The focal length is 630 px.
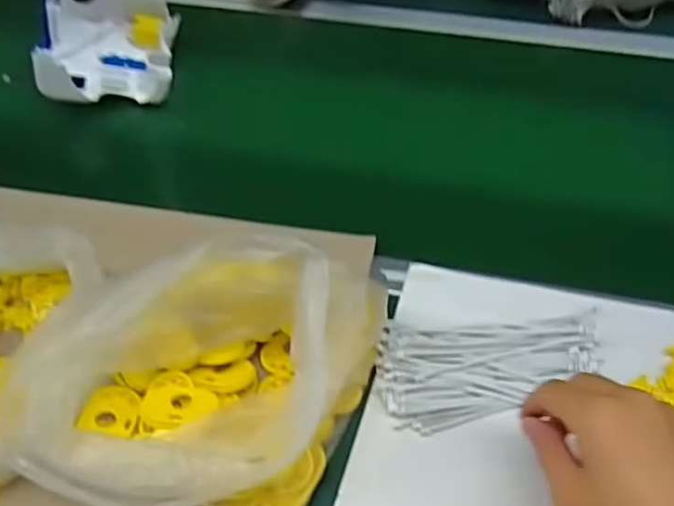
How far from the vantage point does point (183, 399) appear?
1.545 ft

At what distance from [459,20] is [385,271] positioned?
17.95 inches

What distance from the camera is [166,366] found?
495 millimetres

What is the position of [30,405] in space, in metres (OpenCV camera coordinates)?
(-0.192, 0.099, 0.417)

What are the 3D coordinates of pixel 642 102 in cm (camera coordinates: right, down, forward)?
(41.1, -19.9, 83.0)

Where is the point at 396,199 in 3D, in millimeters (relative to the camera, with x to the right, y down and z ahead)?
(101, -81, 1024)

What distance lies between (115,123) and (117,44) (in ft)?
0.350

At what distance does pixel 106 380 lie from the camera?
1.559ft

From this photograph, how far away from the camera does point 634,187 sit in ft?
2.828

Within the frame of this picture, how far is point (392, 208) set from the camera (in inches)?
40.42

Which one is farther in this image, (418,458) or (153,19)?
(153,19)

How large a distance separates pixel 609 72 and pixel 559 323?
1.671ft

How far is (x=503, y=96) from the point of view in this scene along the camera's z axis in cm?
94.8

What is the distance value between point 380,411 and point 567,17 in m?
0.607

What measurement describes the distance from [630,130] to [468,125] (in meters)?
0.238

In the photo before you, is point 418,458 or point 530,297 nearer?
point 418,458

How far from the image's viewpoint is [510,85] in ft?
3.079

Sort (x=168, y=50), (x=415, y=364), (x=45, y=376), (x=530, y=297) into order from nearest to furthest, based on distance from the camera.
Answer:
1. (x=45, y=376)
2. (x=415, y=364)
3. (x=530, y=297)
4. (x=168, y=50)

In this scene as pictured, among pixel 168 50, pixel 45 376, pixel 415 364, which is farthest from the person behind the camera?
pixel 168 50

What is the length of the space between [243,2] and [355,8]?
0.159 m

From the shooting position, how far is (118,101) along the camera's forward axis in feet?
2.527

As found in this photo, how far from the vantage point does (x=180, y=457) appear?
40.4 cm

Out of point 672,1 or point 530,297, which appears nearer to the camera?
point 530,297
